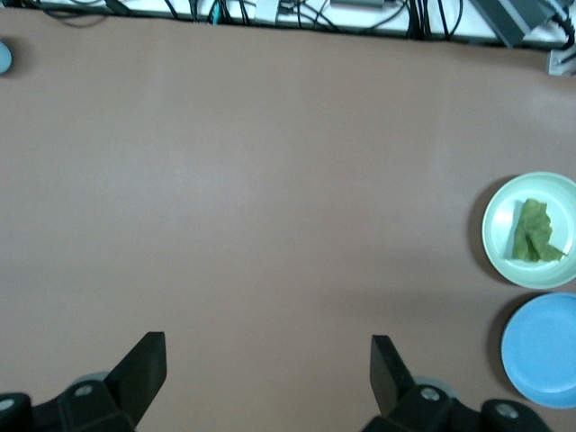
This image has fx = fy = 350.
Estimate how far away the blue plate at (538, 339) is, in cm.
61.7
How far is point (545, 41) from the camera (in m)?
0.615
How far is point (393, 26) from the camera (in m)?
0.623
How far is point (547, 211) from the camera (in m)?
0.616
